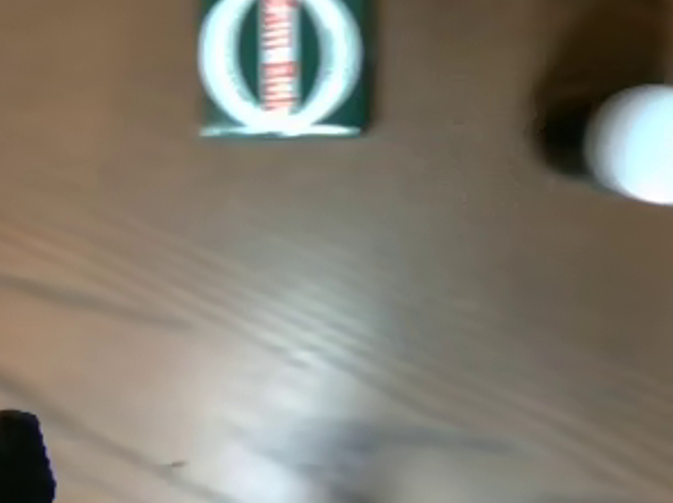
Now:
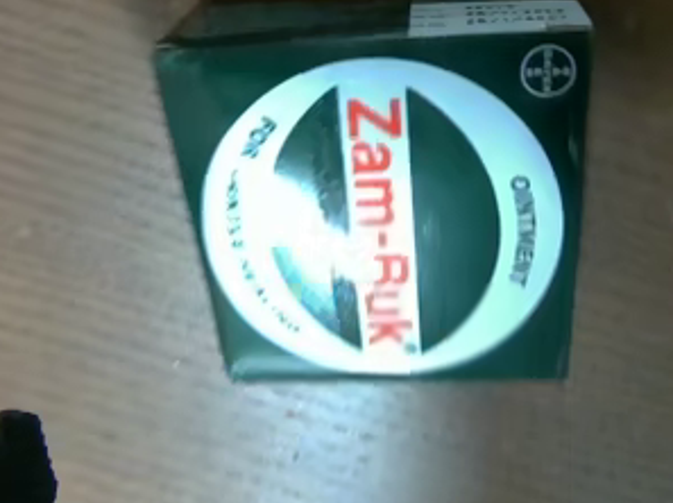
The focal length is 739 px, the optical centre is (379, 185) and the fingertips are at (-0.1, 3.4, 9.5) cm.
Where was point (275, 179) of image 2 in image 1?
[232, 26]
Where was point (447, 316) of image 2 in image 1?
[305, 95]
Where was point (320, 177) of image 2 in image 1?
[252, 26]
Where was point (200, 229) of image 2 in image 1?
[198, 49]
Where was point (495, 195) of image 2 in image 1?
[329, 36]
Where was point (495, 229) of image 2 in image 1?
[330, 52]
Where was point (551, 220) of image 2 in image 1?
[357, 48]
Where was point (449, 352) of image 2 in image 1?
[308, 113]
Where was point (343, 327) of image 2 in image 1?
[258, 100]
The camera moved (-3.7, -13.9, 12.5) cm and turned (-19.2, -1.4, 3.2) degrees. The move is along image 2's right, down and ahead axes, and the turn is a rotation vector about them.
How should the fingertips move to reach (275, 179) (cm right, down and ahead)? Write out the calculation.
Same point in image 1: (232, 26)
Lens distortion: small
Without the rotation = (232, 26) rotated by (19.2, 1.4, -3.2) degrees = (214, -253)
Shift in y = -253 - 179 = -432 px
Pixels from centre = -253 - 185 = -438 px
Depth = (focal length * move down - pixels from centre * move ahead) / shift = (739 * (-13.9) - (-438) * 12.5) / (-432) = (-10272.1 - (-5475)) / (-432) = -4797.1 / (-432) = 11.1 cm
Right of the camera = (x - centre x) * depth / focal length = (275 - 379) * 11.1 / 739 = -1.6 cm
Down from the camera = (y - centre y) * depth / focal length = (179 - 185) * 11.1 / 739 = -0.1 cm
From the fingertips = (right, down, depth) - fingertips = (-1.6, -0.1, 11.1) - (-0.1, 3.4, 9.5) = (-1.5, -3.5, 1.6) cm
Between the fingers? no
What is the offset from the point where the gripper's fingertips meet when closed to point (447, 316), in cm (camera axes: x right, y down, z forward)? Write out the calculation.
Same point in image 1: (305, 95)
Lens distortion: small
Without the rotation = (305, 95) rotated by (19.2, 1.4, -3.2) degrees = (304, -173)
Shift in y = -173 - 316 = -489 px
Pixels from centre = -173 - 185 = -358 px
Depth = (focal length * move down - pixels from centre * move ahead) / shift = (739 * (-13.9) - (-358) * 12.5) / (-489) = (-10272.1 - (-4475)) / (-489) = -5797.1 / (-489) = 11.9 cm
Right of the camera = (x - centre x) * depth / focal length = (447 - 379) * 11.9 / 739 = 1.1 cm
Down from the camera = (y - centre y) * depth / focal length = (316 - 185) * 11.9 / 739 = 2.1 cm
From the fingertips = (right, down, depth) - fingertips = (1.1, 2.1, 11.9) - (-0.1, 3.4, 9.5) = (1.2, -1.3, 2.4) cm
Between the fingers? no
